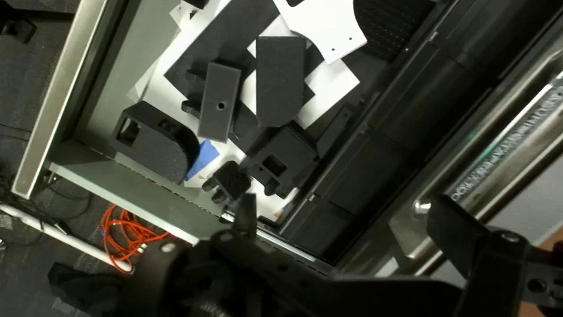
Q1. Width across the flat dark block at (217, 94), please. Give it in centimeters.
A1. Maybe 3.2 centimeters.

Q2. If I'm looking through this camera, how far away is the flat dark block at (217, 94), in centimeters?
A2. 30.8 centimeters or so.

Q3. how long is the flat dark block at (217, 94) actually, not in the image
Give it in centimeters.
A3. It's 7.5 centimeters long.

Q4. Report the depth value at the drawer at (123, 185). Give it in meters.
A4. About 0.351 meters from the camera.

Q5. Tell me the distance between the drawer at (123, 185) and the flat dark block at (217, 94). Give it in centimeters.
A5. I'd say 14.9 centimeters.

